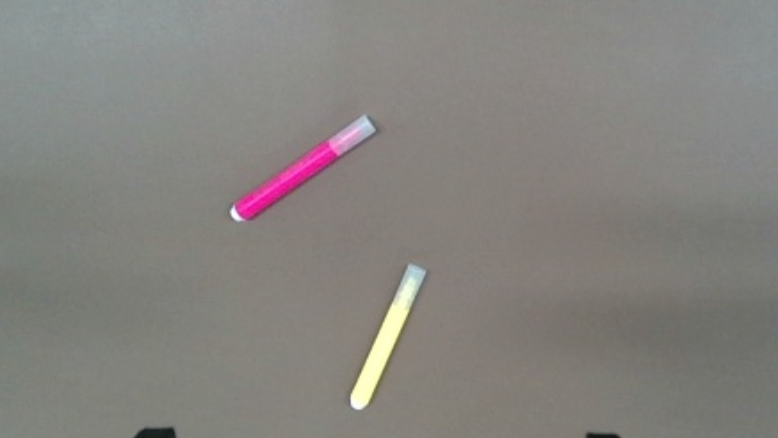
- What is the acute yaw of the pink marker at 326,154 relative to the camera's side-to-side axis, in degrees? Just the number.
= 34
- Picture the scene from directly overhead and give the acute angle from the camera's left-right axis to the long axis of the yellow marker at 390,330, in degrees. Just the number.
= 67
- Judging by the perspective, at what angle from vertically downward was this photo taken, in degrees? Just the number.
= 13
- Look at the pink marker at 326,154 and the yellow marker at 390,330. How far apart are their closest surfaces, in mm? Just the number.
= 104
